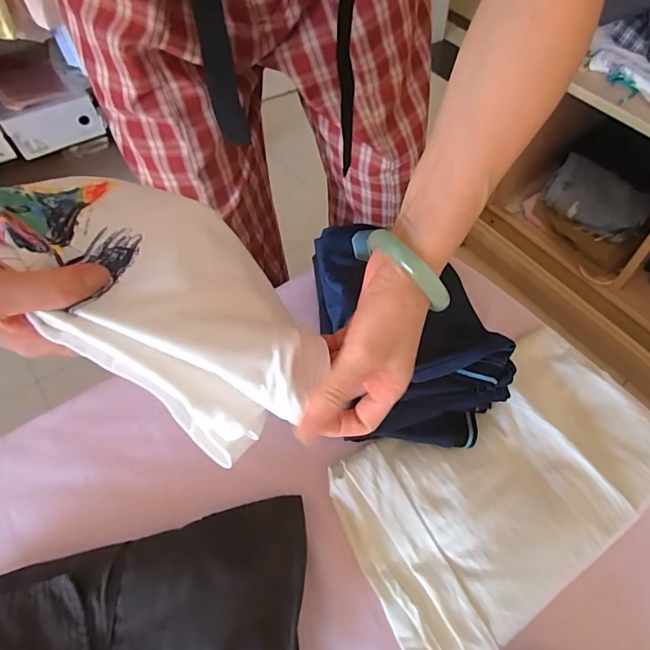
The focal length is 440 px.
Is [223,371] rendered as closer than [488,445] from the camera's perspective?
Yes

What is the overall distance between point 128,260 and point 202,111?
26.8cm

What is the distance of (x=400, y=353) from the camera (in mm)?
269

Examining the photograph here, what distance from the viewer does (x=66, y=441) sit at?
472 millimetres

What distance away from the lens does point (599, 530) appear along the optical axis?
1.193 feet

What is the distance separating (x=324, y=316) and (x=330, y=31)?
0.30m

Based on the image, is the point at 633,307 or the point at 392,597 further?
the point at 633,307

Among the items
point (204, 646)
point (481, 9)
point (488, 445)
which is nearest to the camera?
point (481, 9)

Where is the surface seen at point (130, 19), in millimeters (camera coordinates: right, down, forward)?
(-169, -276, 416)

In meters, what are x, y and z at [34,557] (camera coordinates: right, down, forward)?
(-0.230, 0.187, 0.414)

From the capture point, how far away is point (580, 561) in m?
0.35

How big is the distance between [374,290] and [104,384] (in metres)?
0.34

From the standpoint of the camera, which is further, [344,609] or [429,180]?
[344,609]

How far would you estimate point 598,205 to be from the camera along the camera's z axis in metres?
0.93

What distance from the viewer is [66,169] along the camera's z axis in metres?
1.39

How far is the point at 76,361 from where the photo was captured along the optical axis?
106.3 cm

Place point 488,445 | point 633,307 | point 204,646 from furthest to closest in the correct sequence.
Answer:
1. point 633,307
2. point 488,445
3. point 204,646

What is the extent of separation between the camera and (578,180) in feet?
3.09

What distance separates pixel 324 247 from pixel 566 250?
28.97 inches

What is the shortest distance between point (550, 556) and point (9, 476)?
1.586 feet

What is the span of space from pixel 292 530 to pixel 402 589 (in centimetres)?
10.1

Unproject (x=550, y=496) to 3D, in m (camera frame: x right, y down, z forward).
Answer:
(0.203, 0.151, 0.376)

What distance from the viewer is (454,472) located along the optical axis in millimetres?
396
